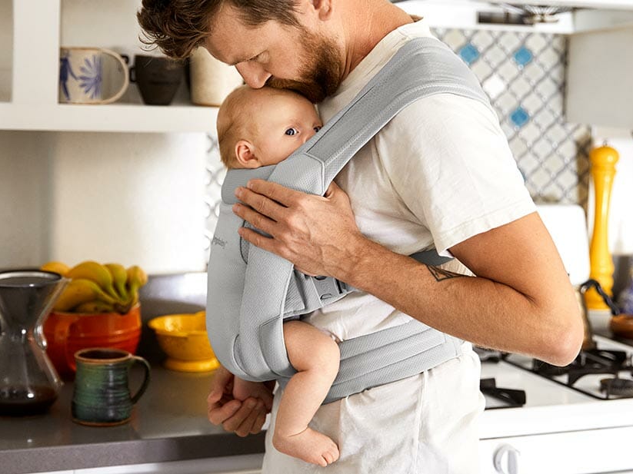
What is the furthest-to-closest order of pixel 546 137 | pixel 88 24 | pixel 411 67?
pixel 546 137 → pixel 88 24 → pixel 411 67

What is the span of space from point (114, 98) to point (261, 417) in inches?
32.4

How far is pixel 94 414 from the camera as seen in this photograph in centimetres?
177

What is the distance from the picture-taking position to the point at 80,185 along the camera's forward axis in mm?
2298

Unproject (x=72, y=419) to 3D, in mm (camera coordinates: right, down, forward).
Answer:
(-487, 364, 1814)

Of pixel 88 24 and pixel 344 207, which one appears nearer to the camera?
pixel 344 207

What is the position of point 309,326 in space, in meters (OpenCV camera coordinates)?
(-0.01, 0.13, 1.37)

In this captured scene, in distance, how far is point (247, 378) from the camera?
143 centimetres

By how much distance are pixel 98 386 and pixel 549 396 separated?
101cm

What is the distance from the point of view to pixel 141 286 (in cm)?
233

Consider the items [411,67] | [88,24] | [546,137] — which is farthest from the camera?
[546,137]

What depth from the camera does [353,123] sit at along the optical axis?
1.24 m

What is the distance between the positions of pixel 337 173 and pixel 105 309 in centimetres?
104

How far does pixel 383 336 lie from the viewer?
1.34 metres

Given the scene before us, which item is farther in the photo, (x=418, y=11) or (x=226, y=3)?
(x=418, y=11)

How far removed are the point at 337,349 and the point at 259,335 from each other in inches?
4.6

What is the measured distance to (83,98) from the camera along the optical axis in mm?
1976

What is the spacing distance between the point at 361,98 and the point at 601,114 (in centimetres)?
155

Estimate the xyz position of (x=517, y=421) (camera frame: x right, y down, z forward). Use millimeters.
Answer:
(428, 394, 1960)

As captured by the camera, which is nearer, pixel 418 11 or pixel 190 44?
pixel 190 44

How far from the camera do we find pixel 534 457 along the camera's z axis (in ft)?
6.44

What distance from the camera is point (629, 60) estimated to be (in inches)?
97.4

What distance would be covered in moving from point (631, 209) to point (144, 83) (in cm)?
162
